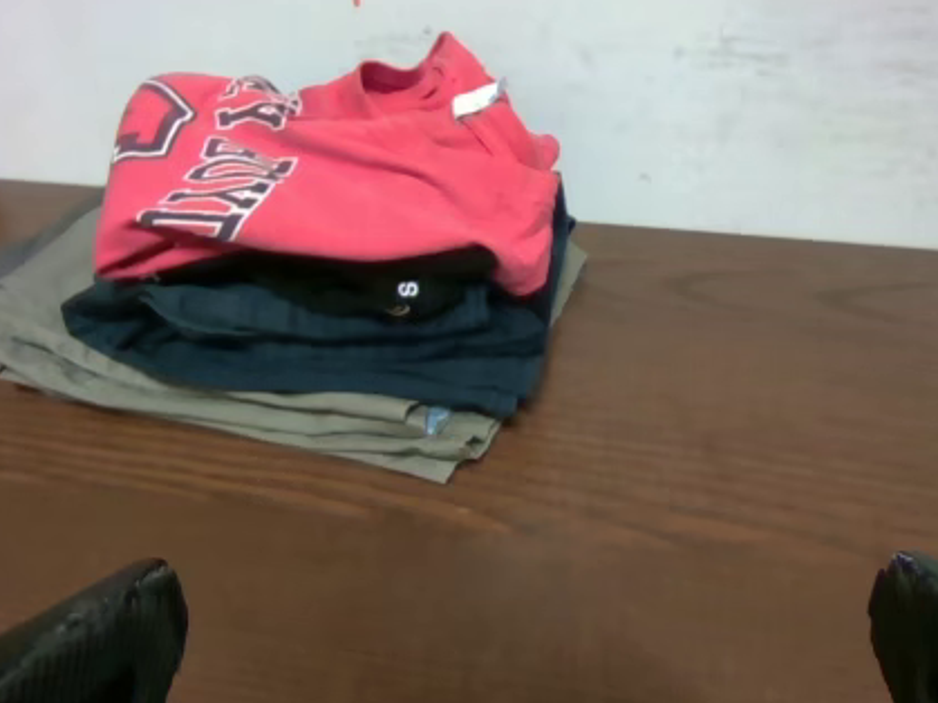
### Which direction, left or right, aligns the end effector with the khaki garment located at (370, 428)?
Left.

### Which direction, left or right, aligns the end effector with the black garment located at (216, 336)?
Left.

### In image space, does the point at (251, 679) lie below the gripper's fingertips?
Yep.

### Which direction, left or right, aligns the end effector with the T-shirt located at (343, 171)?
Left.

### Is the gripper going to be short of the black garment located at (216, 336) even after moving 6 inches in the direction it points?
Yep.

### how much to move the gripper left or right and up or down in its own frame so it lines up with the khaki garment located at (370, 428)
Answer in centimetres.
7.7 centimetres to the left; 12.0 centimetres down.

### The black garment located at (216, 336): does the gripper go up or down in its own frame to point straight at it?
Down.

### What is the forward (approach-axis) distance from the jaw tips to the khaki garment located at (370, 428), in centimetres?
Approx. 22.2 centimetres.

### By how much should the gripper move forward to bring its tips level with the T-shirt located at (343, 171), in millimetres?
Approx. 287 millimetres.

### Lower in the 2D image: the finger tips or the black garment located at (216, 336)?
The finger tips.

